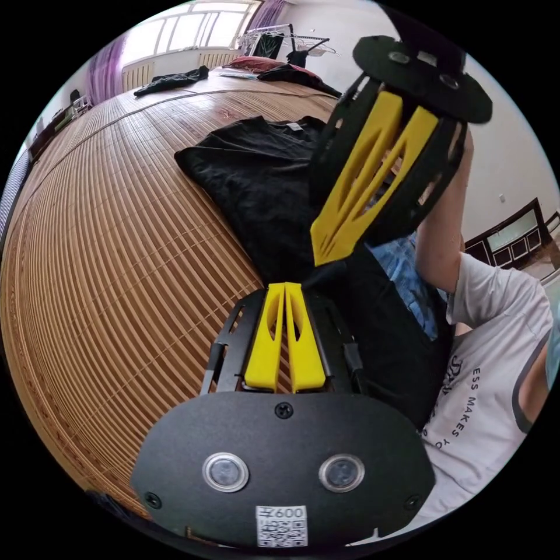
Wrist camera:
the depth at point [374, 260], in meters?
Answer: 0.266 m
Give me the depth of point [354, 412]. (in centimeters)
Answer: 4.3 cm
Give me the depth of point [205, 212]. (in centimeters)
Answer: 18.9 cm
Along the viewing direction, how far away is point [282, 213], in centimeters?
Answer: 21.6 cm
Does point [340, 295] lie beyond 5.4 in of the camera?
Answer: Yes
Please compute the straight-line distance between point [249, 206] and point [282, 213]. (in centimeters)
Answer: 4.5 cm
